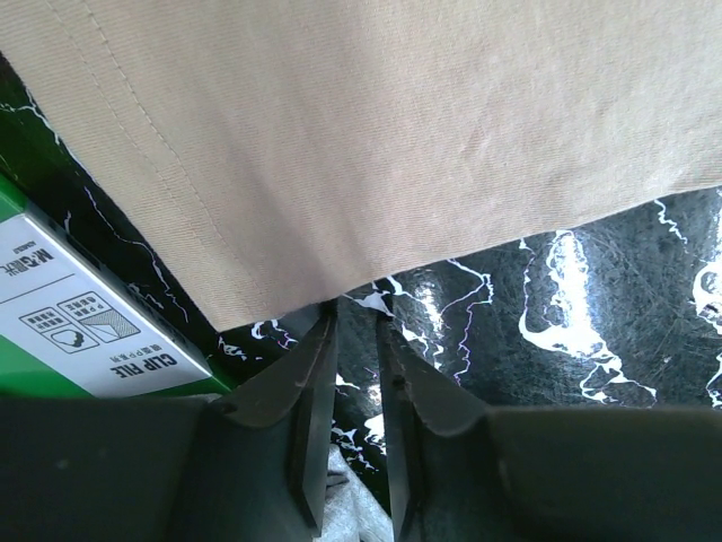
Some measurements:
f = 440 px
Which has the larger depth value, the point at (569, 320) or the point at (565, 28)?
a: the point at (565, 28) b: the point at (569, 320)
b
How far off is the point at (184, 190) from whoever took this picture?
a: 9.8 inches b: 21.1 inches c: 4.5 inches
c
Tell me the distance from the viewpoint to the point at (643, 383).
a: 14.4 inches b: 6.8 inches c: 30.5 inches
b
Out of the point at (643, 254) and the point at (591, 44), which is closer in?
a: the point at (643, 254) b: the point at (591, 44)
b
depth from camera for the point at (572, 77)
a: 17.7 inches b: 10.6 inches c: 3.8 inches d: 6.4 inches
c
